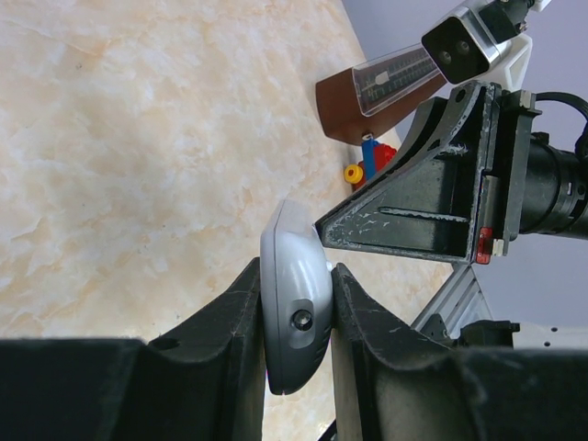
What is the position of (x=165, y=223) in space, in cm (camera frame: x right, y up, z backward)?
(-12.1, -0.3, -37.4)

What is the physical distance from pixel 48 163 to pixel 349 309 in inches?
12.25

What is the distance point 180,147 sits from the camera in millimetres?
410

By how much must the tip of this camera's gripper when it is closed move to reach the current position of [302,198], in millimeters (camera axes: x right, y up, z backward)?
(10, 48, -372)

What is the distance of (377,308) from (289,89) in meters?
0.513

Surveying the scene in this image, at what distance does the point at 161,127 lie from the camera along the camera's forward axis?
399 mm

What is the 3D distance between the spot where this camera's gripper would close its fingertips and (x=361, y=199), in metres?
0.082

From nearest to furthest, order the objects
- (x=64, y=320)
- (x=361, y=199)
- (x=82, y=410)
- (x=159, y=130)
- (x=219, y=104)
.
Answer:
(x=82, y=410), (x=361, y=199), (x=64, y=320), (x=159, y=130), (x=219, y=104)

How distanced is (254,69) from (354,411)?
1.677 feet

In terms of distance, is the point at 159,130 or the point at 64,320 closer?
the point at 64,320

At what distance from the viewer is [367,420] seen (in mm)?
63

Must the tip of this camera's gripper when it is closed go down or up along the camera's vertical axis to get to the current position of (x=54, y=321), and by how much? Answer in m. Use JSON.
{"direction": "down", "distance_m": 0.054}

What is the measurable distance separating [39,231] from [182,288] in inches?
4.90

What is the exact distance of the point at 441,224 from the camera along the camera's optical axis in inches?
8.77

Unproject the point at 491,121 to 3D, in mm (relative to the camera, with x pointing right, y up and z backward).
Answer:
(107, 53, -211)

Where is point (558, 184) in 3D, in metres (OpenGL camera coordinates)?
(0.155, 0.021, -0.229)

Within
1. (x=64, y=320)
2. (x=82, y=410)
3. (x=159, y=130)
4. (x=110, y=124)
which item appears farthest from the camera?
(x=159, y=130)

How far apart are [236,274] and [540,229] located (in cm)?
27.9

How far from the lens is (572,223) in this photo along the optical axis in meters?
0.241

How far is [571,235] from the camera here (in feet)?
0.828

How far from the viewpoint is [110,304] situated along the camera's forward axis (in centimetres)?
32.1

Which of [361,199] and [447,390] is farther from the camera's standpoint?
[361,199]

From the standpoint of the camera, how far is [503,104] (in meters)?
0.213

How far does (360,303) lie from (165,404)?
6.3cm

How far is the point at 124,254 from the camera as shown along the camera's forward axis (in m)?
0.339

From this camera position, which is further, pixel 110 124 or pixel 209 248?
pixel 209 248

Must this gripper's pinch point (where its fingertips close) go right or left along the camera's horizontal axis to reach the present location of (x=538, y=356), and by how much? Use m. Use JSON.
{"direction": "right", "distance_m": 0.019}
